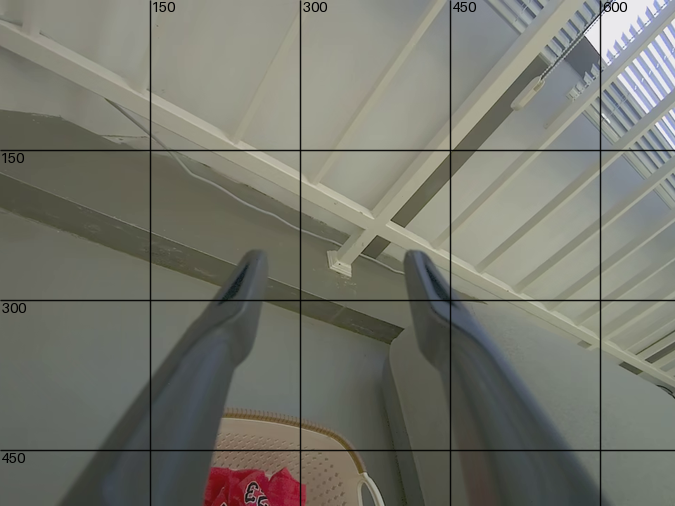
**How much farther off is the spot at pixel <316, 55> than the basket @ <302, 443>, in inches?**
12.3 inches farther.

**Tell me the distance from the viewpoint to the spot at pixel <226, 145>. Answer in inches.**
Its depth is about 26.4 inches.

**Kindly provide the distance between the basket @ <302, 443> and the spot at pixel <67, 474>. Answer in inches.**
11.7 inches or so.

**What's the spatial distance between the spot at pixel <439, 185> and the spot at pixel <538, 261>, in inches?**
21.0 inches or so.

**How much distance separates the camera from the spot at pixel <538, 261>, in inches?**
Around 49.7 inches.

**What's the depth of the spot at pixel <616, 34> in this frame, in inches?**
The camera is 30.3 inches from the spot at pixel <616, 34>.

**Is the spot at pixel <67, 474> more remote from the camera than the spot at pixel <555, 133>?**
No

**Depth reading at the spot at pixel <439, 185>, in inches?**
About 40.6 inches from the camera.

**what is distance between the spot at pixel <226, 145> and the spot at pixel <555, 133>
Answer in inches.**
approx 28.5 inches

